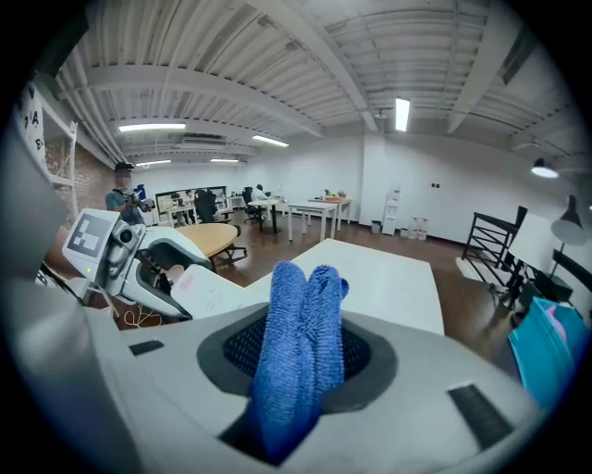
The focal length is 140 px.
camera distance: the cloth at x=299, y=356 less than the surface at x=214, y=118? Yes.
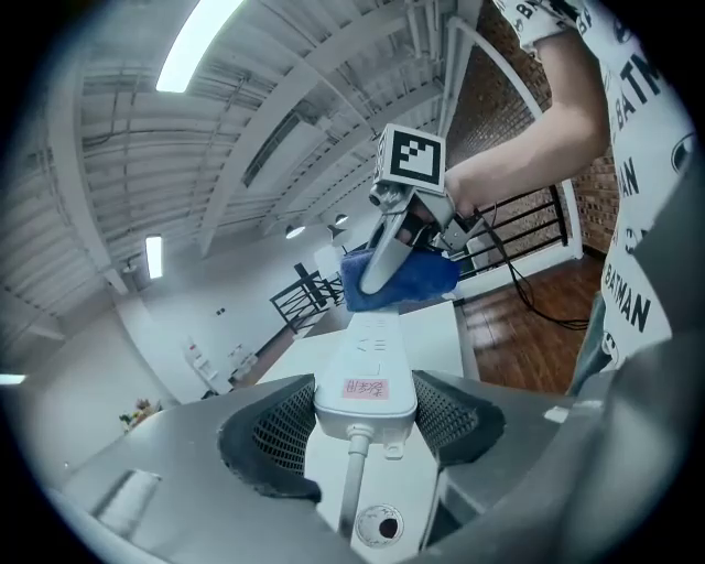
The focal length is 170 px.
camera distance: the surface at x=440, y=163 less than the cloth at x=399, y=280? Yes.
